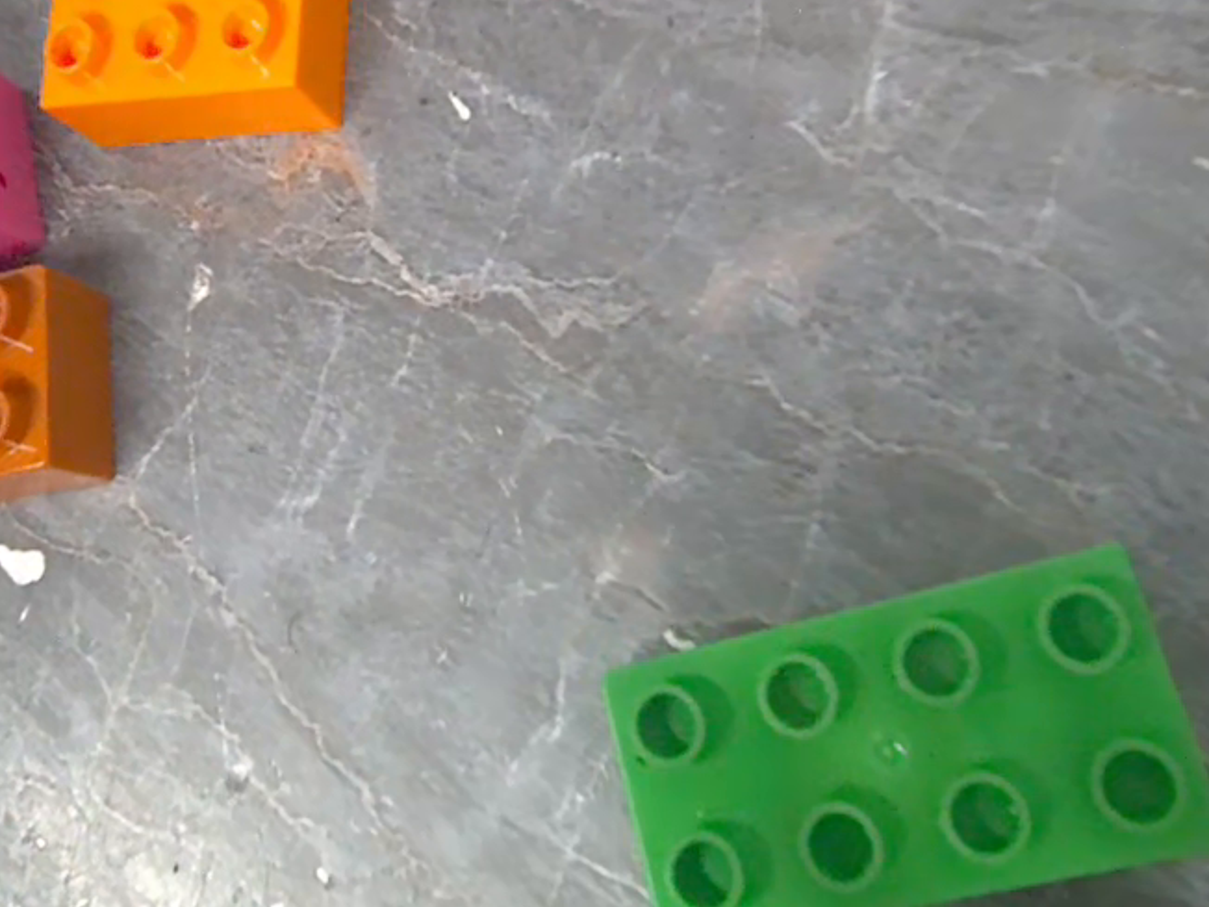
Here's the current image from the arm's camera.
Estimate the actual length of the green brick. I need it in centimeters. No need to be exact. Spell it out.
six centimetres
